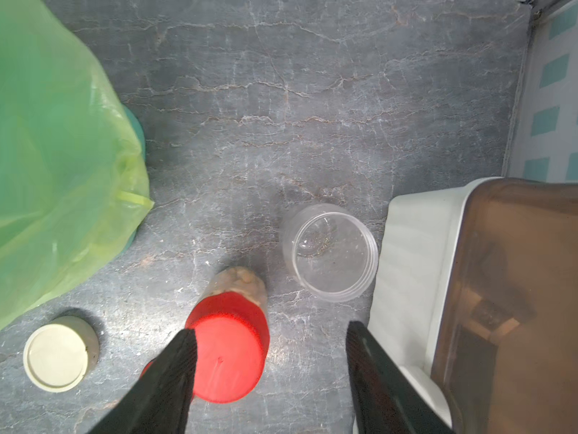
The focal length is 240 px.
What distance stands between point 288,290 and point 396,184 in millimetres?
186

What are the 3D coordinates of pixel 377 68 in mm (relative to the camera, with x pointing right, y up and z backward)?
(108, 173, -309)

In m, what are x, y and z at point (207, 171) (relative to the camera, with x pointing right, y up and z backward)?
(-0.103, 0.054, -0.295)

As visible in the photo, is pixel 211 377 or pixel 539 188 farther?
pixel 211 377

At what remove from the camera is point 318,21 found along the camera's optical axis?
0.982 feet

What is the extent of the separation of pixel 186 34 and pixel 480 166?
0.399m

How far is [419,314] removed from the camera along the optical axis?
0.205 meters

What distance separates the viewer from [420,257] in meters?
0.217

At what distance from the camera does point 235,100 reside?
0.294m

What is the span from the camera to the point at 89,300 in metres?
0.289

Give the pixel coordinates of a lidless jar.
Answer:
[333,251]

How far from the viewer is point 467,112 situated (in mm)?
323

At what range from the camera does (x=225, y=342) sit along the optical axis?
177mm

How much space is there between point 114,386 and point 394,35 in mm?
546

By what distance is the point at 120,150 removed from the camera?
181mm

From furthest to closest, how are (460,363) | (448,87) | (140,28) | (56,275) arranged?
(448,87), (140,28), (460,363), (56,275)

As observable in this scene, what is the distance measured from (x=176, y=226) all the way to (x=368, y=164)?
0.829 feet
